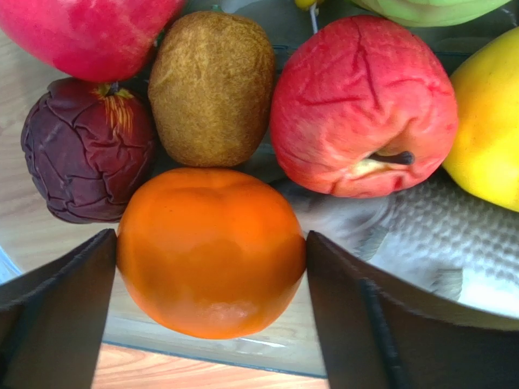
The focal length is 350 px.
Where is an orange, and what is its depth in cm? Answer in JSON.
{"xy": [213, 275], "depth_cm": 12.2}
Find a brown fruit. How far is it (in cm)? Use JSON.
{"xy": [213, 85], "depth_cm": 13.9}
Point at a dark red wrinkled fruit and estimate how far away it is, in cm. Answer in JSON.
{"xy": [87, 150], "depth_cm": 15.0}
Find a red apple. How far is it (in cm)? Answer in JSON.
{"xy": [363, 105], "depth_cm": 10.7}
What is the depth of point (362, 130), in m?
0.109
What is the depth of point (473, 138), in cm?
13.2
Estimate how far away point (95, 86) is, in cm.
15.4
